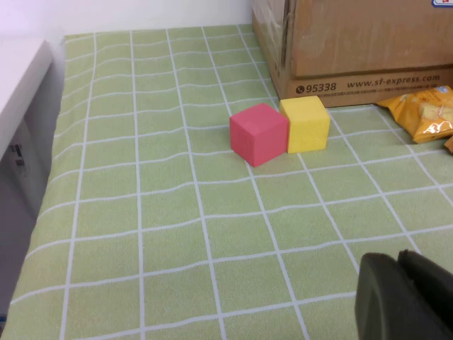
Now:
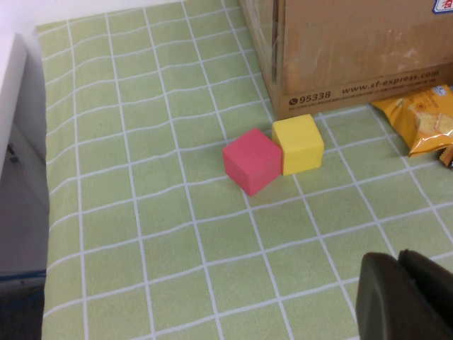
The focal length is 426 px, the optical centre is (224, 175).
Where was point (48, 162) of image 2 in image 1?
[56, 136]
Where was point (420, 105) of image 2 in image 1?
[423, 99]
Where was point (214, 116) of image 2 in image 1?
[224, 106]
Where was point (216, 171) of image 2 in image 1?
[221, 146]
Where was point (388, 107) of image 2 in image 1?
[393, 103]
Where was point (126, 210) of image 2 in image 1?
[127, 171]
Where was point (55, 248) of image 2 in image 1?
[50, 198]
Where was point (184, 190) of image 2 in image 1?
[188, 158]
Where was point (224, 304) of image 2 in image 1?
[219, 252]
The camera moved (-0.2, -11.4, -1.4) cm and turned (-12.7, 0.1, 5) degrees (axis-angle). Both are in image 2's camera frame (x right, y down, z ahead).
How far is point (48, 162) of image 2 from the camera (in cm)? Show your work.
Match in image 1: (56, 136)
Lens distortion: small
Corrected for the turn = (56, 136) rotated by (12.7, -0.1, -5) degrees = (41, 53)
Shift in y = 53 - 162 = -109 px
Pixels from centre = 53 - 175 = -122 px
Depth = (focal length * move down - pixels from centre * move ahead) / shift = (426 * (-11.4) - (-122) * (-1.4)) / (-109) = (-4856.4 - 170.8) / (-109) = -5027.2 / (-109) = 46.1 cm
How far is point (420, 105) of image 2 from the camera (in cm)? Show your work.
Match in image 1: (423, 99)
Lens distortion: small
Corrected for the turn = (423, 99) rotated by (12.7, -0.1, -5) degrees = (424, -23)
Shift in y = -23 - 105 = -128 px
Pixels from centre = -23 - 175 = -198 px
Depth = (focal length * move down - pixels from centre * move ahead) / shift = (426 * (-11.4) - (-198) * (-1.4)) / (-128) = (-4856.4 - 277.2) / (-128) = -5133.6 / (-128) = 40.1 cm
